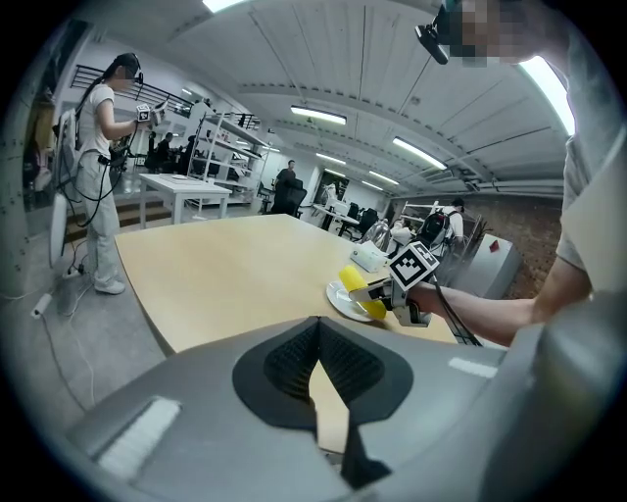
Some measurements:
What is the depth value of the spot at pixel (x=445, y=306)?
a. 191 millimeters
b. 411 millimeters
a
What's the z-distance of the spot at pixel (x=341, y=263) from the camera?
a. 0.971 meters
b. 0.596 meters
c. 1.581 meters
b
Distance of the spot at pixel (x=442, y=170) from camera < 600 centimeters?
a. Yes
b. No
a
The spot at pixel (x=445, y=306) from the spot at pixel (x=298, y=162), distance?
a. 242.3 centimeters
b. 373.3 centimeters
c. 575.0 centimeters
c
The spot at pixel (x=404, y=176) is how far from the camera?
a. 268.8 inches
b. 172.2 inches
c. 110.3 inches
b
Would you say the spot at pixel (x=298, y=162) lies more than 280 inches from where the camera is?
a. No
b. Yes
a
